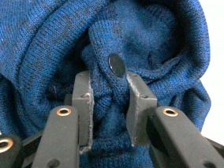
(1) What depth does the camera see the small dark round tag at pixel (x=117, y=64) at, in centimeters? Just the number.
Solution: 8.9
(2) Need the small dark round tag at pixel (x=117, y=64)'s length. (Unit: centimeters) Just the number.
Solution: 1.3
